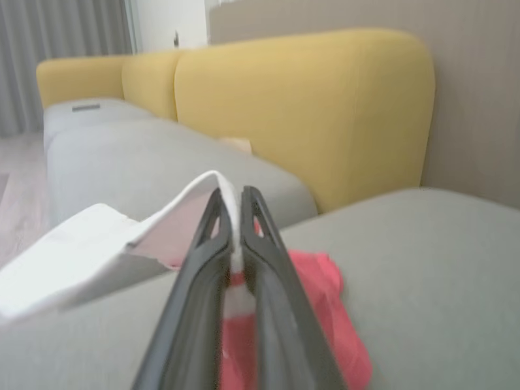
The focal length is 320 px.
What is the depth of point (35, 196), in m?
1.591
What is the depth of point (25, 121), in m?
3.119
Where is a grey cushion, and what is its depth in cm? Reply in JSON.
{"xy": [497, 302], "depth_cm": 31.7}
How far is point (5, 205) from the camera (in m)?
1.511
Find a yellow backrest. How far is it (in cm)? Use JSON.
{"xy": [323, 95], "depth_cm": 73.3}
